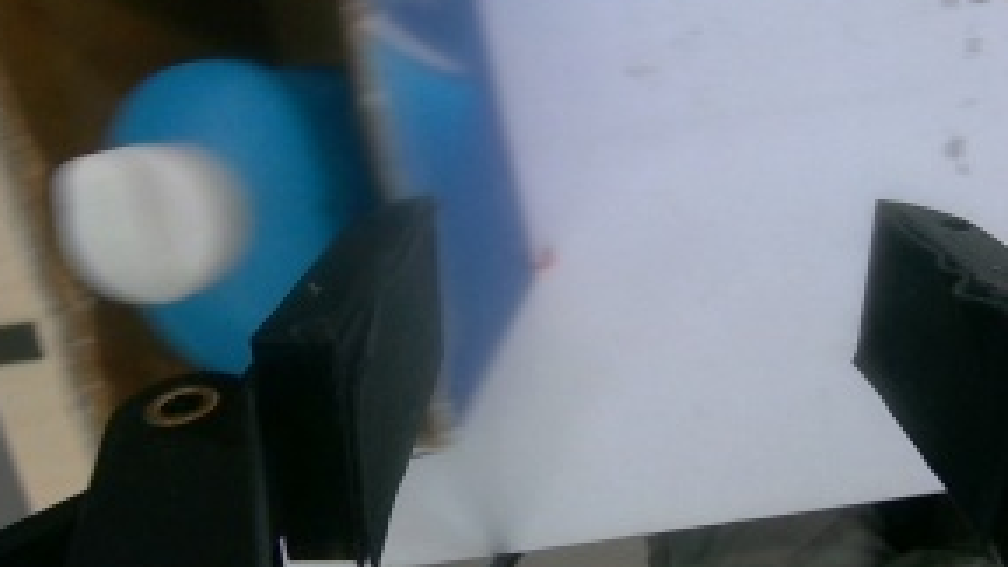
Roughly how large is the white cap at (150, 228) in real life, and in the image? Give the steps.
Real span ~ 3.2 cm
Endpoints: (150, 145), (150, 302)
Span in pixels = 302 - 145 = 157 px
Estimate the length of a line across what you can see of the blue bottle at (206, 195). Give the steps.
Real span ~ 6.9 cm
Endpoints: (127, 304), (299, 70)
Span in pixels = sqrt((299 - 127)**2 + (304 - 70)**2) = 290 px
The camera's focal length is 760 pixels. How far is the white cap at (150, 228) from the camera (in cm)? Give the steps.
Depth = focal length * real span / span in pixels = 760 * 3.2 / 157 = 15.5 cm
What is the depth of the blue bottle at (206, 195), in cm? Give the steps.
Depth = focal length * real span / span in pixels = 760 * 6.9 / 290 = 18.1 cm
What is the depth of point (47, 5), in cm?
20.3
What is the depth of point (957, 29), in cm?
32.2
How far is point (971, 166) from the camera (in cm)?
33.3
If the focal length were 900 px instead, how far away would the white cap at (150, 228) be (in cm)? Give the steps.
Depth = focal length * real span / span in pixels = 900 * 3.2 / 157 = 18.3 cm
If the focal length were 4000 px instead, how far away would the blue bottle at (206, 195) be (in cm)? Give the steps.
Depth = focal length * real span / span in pixels = 4000 * 6.9 / 290 = 95.2 cm
